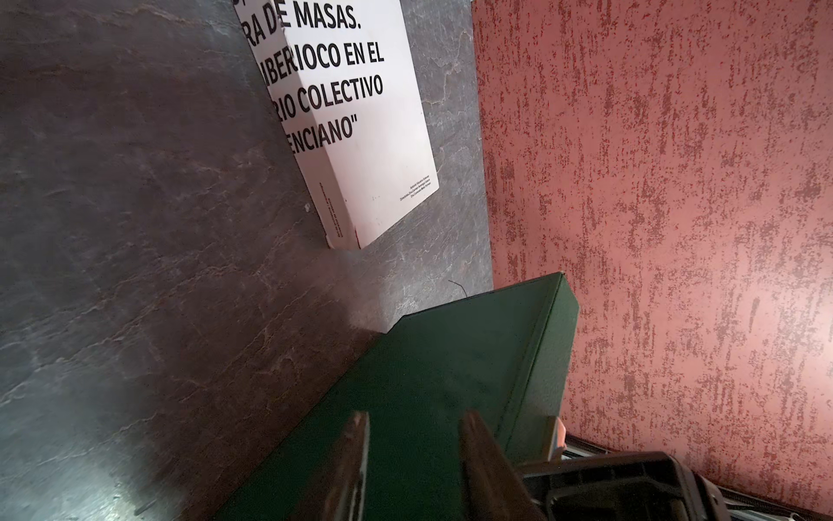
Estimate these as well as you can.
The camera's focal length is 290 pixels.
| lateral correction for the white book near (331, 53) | left |
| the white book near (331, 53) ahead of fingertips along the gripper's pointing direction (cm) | 21 |
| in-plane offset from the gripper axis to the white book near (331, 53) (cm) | 7 to the left and 12 up |
